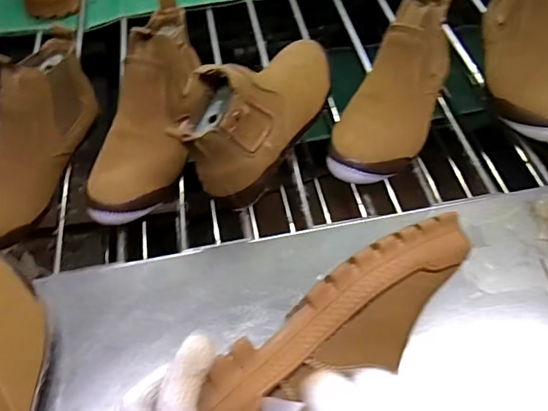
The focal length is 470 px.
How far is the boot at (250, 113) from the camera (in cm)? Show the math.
Opposite edges: (314, 41), (207, 193)
True size ≈ 21.5 cm
Size in pixels = √((314 - 207)² + (193 - 41)²) = 186 px
Distance from the camera = focal length × true size / size in pixels = 470 × 21.5 / 186 = 54.3 cm
